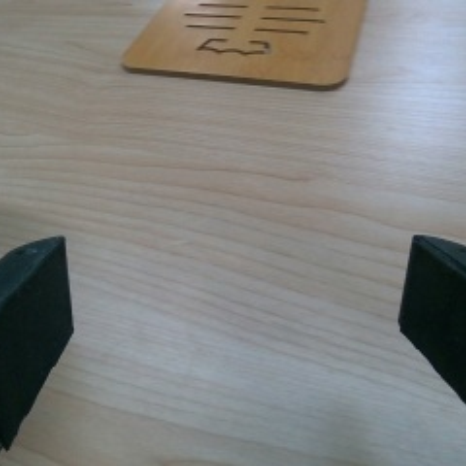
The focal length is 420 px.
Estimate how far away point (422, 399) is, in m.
0.132
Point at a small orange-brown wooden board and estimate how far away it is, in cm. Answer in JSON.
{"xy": [280, 43], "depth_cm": 25.8}
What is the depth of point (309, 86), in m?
0.231
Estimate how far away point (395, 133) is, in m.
0.204
